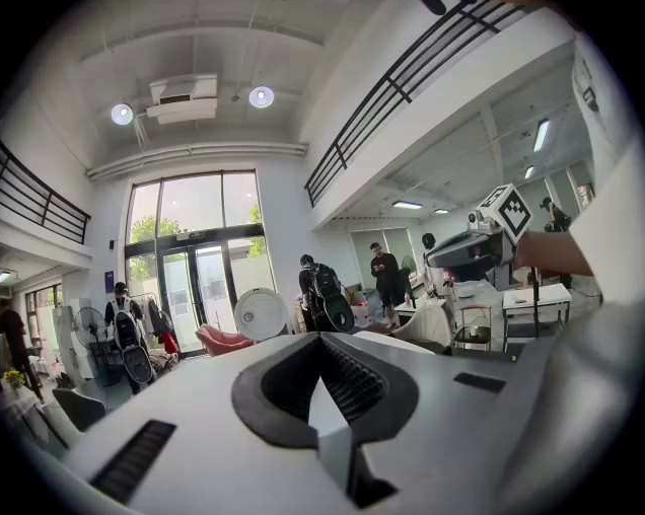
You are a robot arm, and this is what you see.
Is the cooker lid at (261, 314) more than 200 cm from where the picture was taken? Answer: no
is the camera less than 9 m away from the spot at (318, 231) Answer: yes
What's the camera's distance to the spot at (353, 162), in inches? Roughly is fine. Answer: about 86 in
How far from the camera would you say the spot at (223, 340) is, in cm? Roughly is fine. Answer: about 180 cm
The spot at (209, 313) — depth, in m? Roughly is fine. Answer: about 2.66 m
